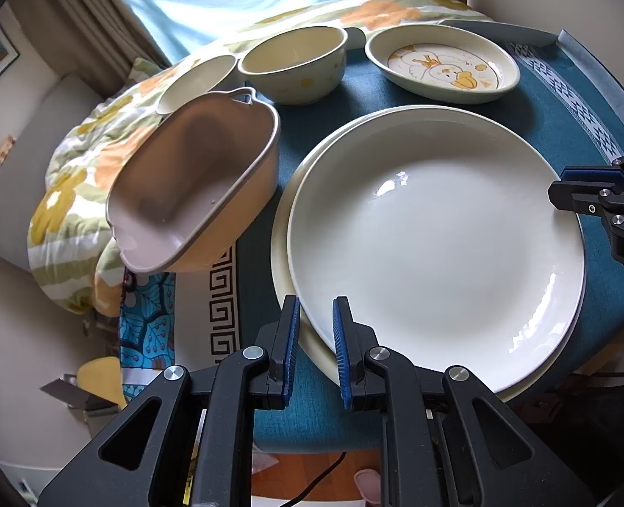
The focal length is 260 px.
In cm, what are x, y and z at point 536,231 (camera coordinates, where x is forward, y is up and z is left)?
(11.9, 1.2, -14.2)

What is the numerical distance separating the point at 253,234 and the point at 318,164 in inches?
2.92

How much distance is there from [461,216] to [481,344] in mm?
78

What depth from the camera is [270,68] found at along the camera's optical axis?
0.775 feet

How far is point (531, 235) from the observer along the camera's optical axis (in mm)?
121

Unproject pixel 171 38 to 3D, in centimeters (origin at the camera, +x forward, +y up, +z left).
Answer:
(82.5, 106.5, 71.9)

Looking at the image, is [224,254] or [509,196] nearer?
[509,196]

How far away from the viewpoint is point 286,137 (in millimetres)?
221

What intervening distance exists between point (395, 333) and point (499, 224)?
95mm

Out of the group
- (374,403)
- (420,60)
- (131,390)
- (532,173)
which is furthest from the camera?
(420,60)

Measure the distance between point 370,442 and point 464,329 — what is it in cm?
8.5

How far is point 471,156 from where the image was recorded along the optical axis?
146 mm

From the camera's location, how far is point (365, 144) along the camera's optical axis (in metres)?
0.16

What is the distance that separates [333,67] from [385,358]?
8.91 inches

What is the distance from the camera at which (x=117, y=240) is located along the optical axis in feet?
0.49

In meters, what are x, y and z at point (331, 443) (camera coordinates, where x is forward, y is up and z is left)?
(0.126, -0.115, -0.011)

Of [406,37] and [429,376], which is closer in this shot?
[429,376]

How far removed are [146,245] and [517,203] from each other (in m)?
0.27

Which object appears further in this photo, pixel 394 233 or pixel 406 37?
pixel 406 37

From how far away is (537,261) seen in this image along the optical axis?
0.12 meters

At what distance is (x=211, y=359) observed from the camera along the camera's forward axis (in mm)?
164

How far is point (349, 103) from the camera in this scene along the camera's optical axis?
0.722ft

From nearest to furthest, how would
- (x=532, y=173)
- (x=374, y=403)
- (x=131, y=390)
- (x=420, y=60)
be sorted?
(x=374, y=403)
(x=532, y=173)
(x=131, y=390)
(x=420, y=60)
